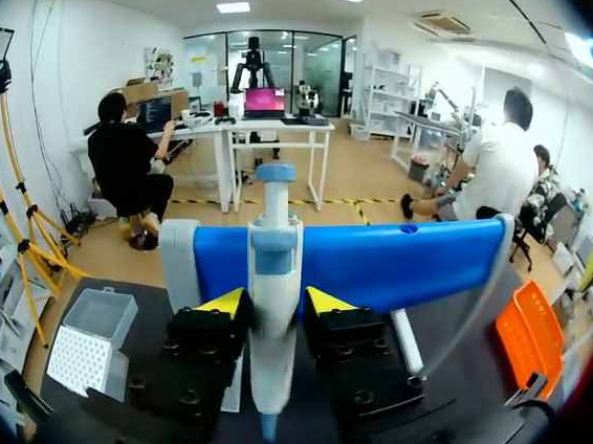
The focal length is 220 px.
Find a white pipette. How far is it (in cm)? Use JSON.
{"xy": [273, 290], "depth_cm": 9.0}
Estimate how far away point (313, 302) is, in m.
0.09
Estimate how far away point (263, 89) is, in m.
1.73
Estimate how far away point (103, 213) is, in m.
1.73
